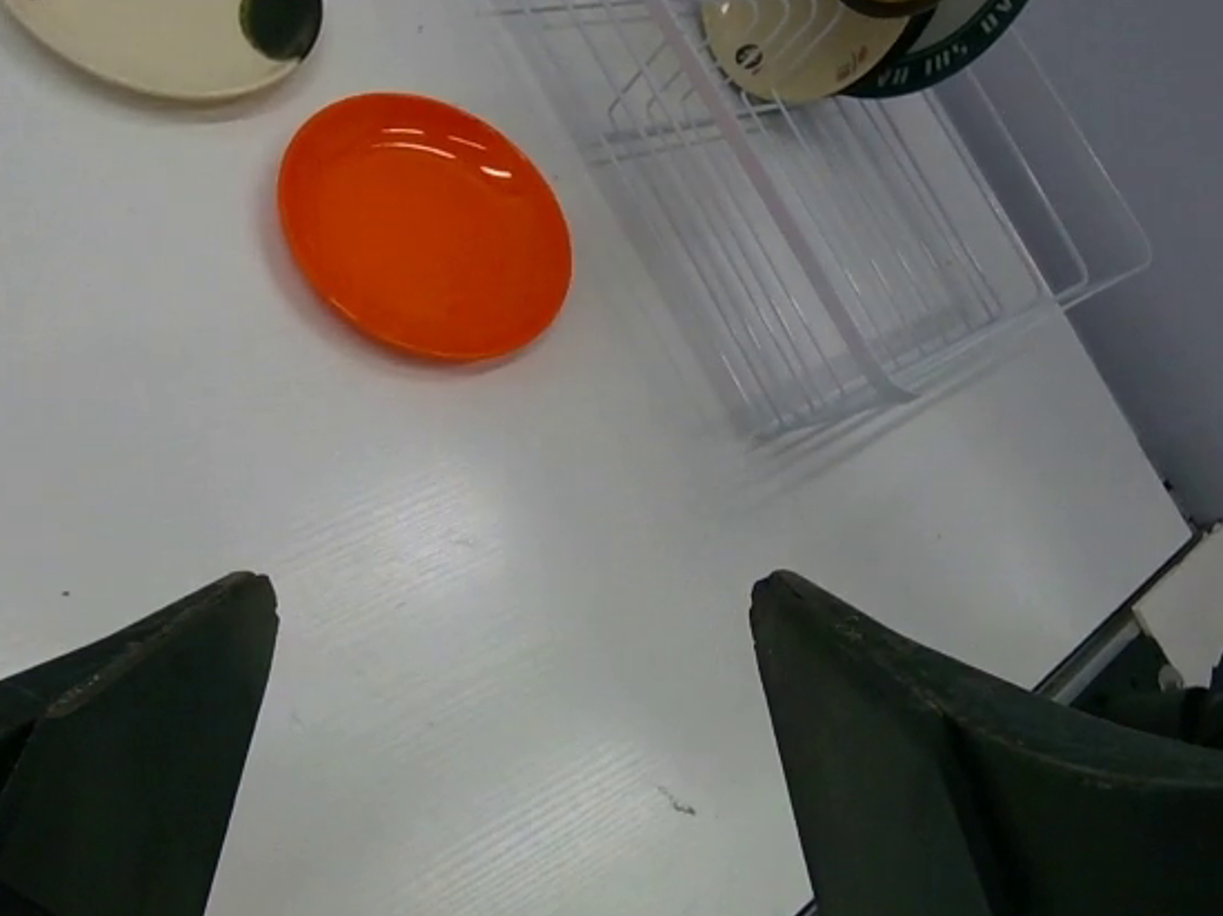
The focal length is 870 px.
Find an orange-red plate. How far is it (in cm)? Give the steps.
Location: (425, 225)
Opposite edges: (303, 122), (543, 332)
Apparent size = sqrt((543 - 303)^2 + (332 - 122)^2) = 319 px
Real size: about 15.0 cm
Depth = focal length * real size / apparent size = 870 * 15.0 / 319 = 40.9 cm
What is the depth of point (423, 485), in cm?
39.3
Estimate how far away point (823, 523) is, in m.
0.500
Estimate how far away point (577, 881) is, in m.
0.365
